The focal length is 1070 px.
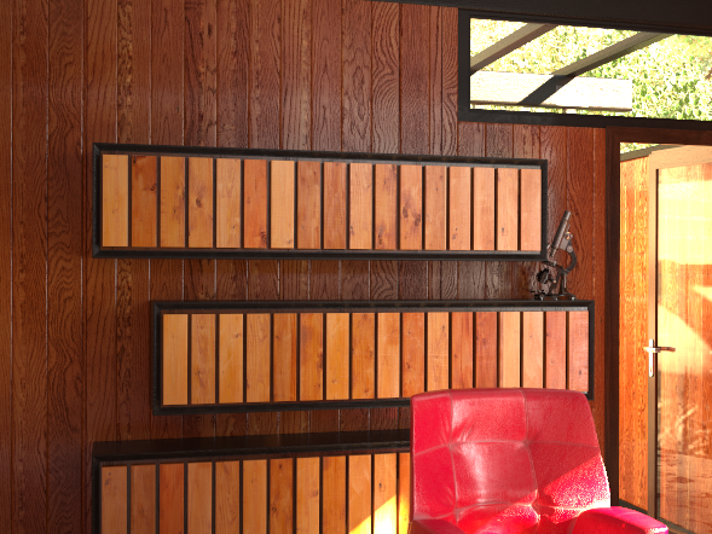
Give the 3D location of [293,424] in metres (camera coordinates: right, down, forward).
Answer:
(-0.24, 0.61, 4.15)

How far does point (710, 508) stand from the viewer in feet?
15.8

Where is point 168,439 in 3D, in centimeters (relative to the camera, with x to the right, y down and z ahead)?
(-69, 64, 403)

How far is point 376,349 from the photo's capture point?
154 inches

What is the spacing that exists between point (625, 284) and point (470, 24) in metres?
2.15

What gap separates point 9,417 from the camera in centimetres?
394

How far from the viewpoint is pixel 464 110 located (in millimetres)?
4311

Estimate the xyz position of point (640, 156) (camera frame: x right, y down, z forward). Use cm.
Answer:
(153, -60, 566)

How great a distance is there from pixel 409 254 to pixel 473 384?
1.80ft

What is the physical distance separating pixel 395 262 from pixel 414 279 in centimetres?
10

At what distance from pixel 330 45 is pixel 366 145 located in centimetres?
41

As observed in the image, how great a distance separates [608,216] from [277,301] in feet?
4.87

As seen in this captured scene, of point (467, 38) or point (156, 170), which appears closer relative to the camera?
point (156, 170)

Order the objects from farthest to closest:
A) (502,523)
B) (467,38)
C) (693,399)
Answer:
(693,399) > (467,38) > (502,523)

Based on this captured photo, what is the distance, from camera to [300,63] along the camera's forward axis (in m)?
4.16

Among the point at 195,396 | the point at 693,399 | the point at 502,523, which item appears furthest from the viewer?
the point at 693,399

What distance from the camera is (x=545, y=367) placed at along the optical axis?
4.04 meters

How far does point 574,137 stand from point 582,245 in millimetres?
454

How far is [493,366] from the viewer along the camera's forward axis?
13.1 ft

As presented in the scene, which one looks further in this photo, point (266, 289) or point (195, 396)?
point (266, 289)

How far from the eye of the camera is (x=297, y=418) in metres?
4.15

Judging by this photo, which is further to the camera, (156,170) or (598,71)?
(598,71)

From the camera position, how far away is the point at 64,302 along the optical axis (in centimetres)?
398
